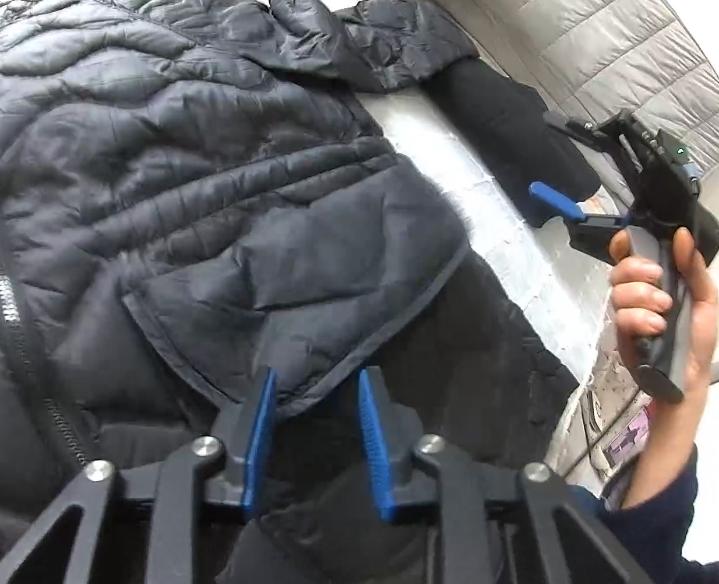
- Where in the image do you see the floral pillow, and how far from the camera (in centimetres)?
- I can't answer that: there isn't a floral pillow in the photo.
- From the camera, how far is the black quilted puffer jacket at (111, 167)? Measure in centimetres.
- About 16.8 cm.
